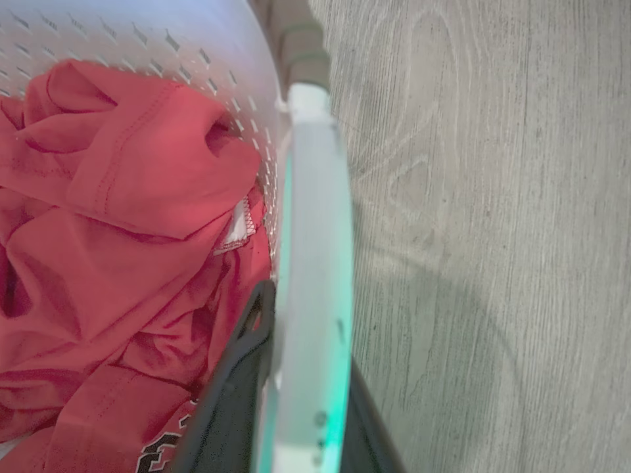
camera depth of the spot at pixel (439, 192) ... 231 mm.
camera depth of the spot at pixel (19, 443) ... 142 mm.
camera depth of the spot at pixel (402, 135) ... 232 mm.
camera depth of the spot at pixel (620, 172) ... 239 mm.
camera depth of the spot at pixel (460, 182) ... 232 mm.
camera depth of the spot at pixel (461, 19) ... 239 mm.
